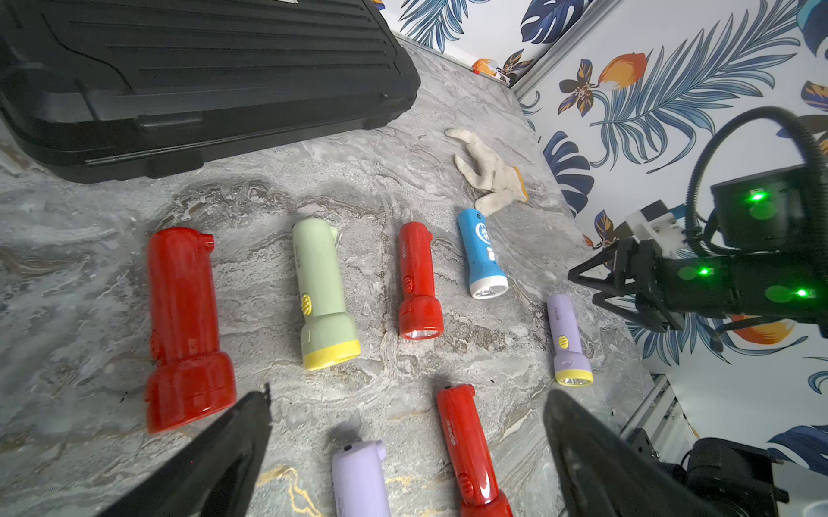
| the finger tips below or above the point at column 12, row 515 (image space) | above |
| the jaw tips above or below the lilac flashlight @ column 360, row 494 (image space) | above |
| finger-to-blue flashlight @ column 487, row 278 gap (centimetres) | 28 |
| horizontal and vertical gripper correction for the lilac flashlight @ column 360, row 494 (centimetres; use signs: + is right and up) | -3, -16 |
